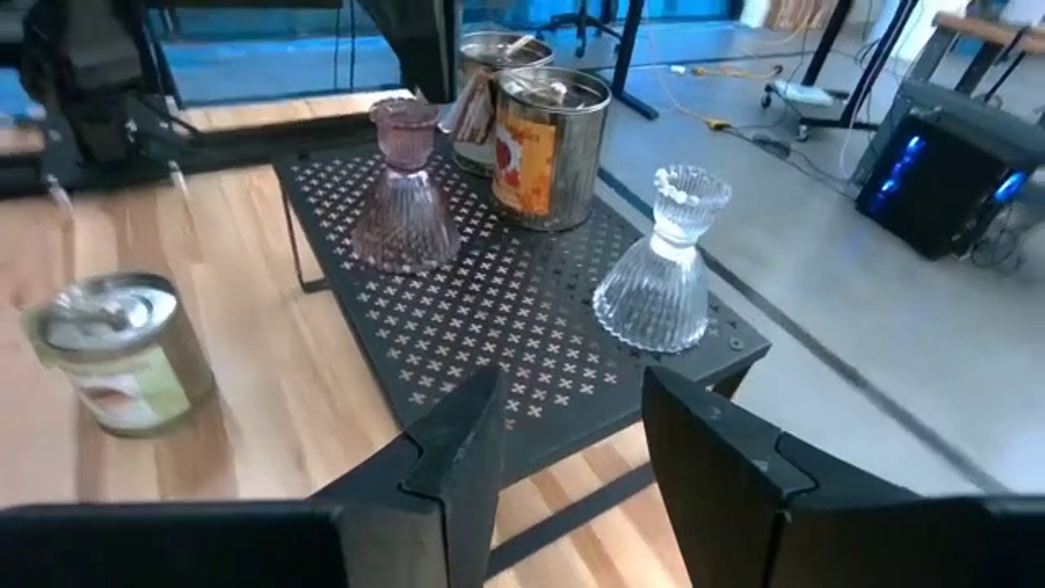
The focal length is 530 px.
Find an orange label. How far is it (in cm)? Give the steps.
Pixel: (524, 138)
Endpoints: (519, 210), (526, 120)
Size in pixels = sqrt((526 - 519)**2 + (210 - 120)**2) = 90 px
Actual size ~ 6.2 cm
Distance from the camera = focal length * actual size / size in pixels = 530 * 6.2 / 90 = 36.5 cm
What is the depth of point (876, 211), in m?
2.447
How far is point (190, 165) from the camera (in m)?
0.606
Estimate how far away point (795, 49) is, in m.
4.212
